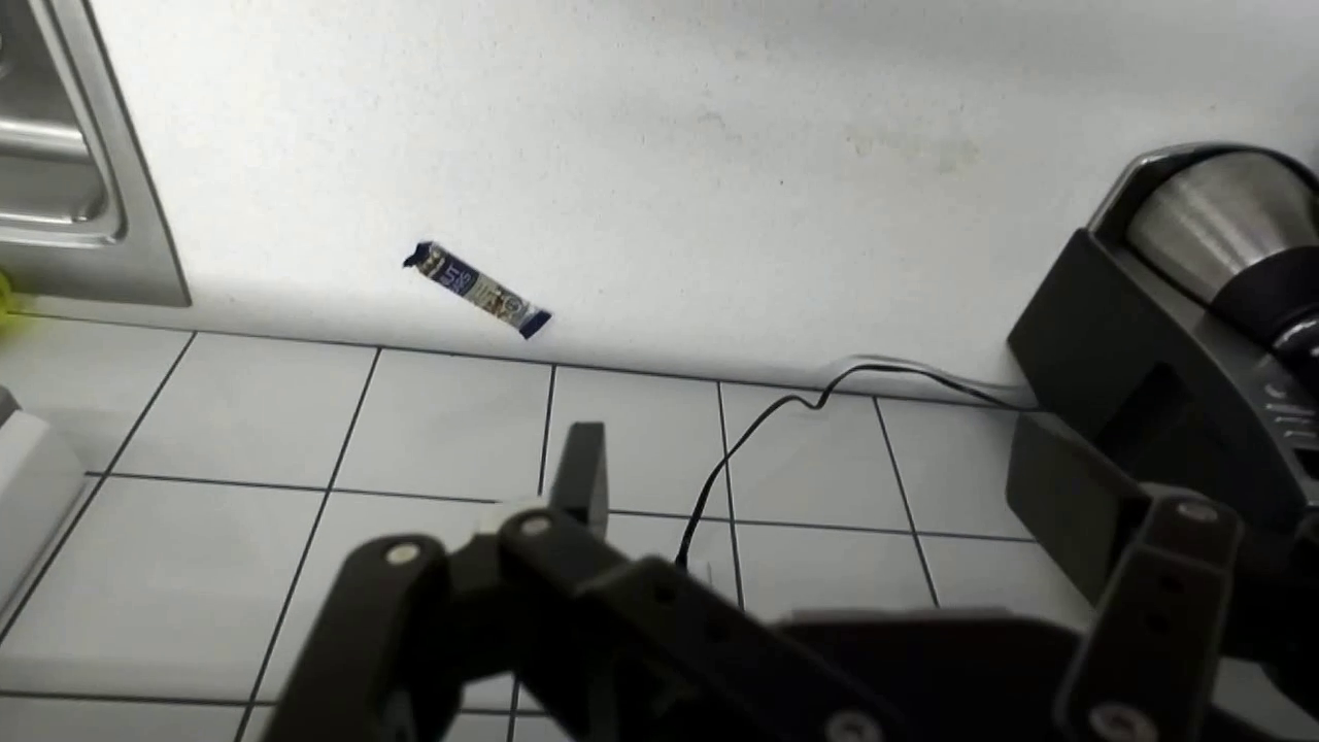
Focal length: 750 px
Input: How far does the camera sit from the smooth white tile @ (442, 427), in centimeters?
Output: 80.9 centimeters
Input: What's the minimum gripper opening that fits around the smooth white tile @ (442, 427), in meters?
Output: 0.198 meters
